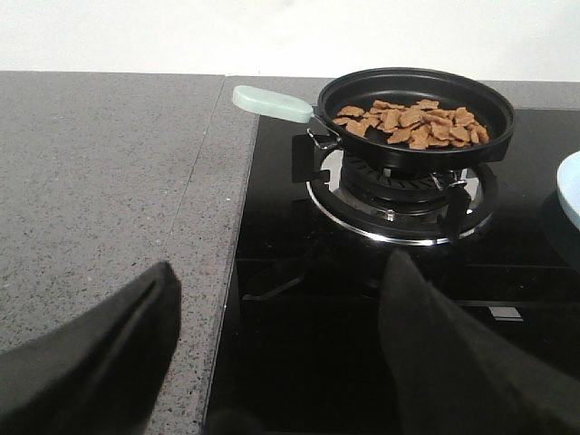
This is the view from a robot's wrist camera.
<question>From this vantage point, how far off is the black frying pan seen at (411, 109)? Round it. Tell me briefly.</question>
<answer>40cm.</answer>
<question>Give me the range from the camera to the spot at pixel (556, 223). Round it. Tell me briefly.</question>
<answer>Maybe 40cm.</answer>
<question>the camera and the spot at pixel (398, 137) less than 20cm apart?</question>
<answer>No</answer>
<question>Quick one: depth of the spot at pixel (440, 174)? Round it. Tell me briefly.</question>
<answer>35cm from the camera.</answer>
